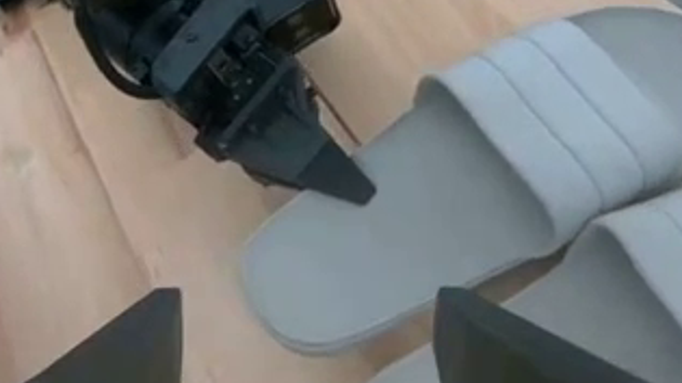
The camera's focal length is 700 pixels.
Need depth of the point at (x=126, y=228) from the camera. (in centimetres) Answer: 57.7 cm
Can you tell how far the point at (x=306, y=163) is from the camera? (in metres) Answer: 0.351 m
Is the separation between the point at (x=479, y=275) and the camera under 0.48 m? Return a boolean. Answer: true
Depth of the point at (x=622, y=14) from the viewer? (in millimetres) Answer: 369 mm
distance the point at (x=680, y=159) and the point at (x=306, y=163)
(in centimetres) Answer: 16.7 cm
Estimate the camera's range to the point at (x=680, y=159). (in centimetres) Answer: 32.7 cm
